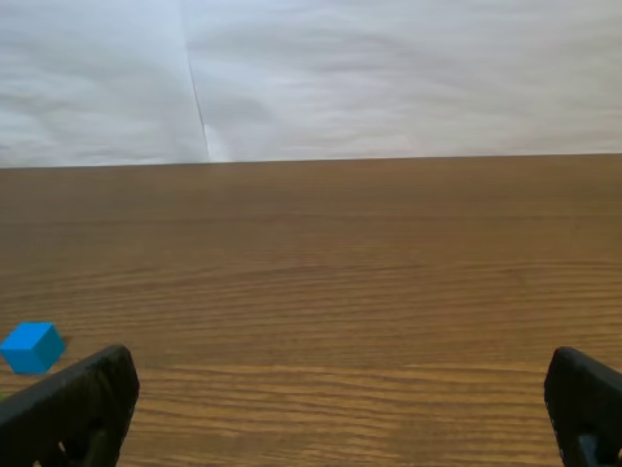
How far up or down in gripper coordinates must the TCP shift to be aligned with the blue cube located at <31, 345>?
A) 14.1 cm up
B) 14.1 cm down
B) 14.1 cm down
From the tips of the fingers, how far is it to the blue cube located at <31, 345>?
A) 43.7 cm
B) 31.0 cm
B) 31.0 cm
